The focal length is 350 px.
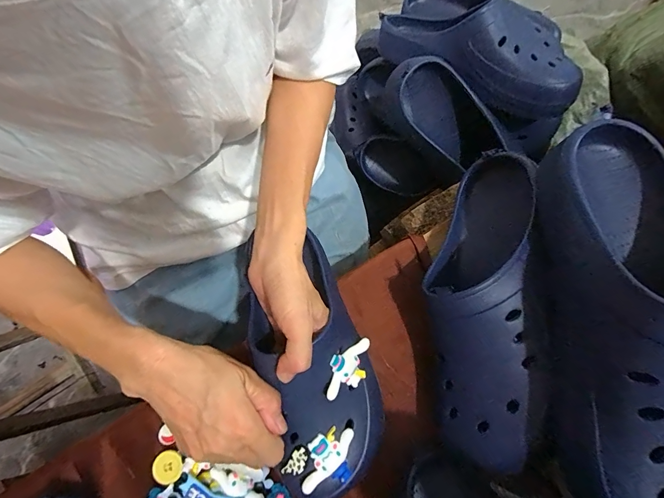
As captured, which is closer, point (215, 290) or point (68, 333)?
point (68, 333)

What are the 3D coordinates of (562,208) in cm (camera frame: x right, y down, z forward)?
(17.5, -3.1, 26.4)

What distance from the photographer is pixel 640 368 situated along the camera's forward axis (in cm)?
20.0

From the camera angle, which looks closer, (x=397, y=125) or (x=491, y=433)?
(x=491, y=433)

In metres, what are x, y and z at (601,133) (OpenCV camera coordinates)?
(0.216, -0.092, 0.279)

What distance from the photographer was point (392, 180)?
62.0cm

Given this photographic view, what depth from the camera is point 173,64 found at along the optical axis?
8.69 inches

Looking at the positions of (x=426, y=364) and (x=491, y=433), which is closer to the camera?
(x=491, y=433)

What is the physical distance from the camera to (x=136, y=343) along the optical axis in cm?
27.2

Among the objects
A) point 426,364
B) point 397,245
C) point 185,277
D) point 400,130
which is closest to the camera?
point 426,364

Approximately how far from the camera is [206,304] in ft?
1.58

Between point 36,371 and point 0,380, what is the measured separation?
0.387ft

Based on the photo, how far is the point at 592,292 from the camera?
23.0 cm

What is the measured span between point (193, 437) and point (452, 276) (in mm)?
263

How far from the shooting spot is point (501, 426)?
28.6cm

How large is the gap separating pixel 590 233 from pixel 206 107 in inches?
11.37

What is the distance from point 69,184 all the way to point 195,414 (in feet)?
0.67

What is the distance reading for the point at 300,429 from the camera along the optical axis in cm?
29.9

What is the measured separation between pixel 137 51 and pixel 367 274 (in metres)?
0.28

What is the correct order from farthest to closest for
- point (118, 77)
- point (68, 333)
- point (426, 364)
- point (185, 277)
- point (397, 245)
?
point (185, 277), point (397, 245), point (426, 364), point (68, 333), point (118, 77)

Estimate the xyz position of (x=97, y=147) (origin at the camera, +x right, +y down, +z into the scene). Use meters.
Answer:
(-0.179, -0.077, 0.266)

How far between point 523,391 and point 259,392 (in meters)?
0.21

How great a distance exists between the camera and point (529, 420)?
0.900 feet
